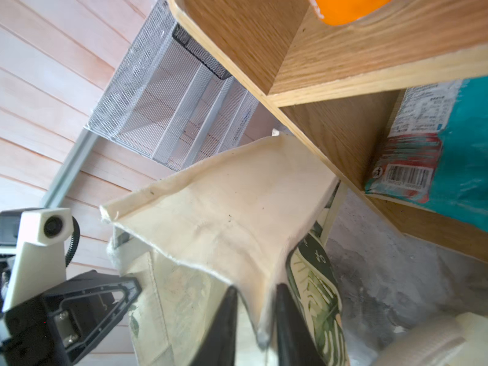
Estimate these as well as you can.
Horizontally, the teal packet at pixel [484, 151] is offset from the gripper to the right.
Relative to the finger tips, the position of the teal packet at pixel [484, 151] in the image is higher.
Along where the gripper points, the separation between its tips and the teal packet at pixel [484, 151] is 70 millimetres.
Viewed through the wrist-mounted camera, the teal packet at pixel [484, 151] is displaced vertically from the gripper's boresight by 40 millimetres up.
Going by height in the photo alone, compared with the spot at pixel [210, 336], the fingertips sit higher.
